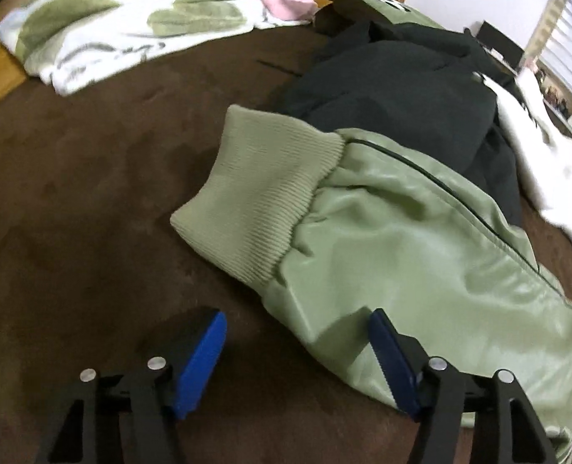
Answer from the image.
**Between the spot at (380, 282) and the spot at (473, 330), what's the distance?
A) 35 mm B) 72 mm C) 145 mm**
B) 72 mm

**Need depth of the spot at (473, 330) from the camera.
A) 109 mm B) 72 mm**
A) 109 mm

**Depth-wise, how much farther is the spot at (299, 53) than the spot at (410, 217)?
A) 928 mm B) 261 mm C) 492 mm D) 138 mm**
B) 261 mm

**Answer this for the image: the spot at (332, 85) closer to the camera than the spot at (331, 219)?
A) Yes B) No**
B) No

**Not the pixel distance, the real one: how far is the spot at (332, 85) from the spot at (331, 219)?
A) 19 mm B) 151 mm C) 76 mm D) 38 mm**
B) 151 mm

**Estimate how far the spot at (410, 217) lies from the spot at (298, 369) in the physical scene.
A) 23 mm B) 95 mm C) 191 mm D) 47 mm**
B) 95 mm

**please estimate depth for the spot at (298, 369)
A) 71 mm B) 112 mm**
B) 112 mm

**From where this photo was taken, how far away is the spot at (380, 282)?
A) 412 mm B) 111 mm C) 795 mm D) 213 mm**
B) 111 mm

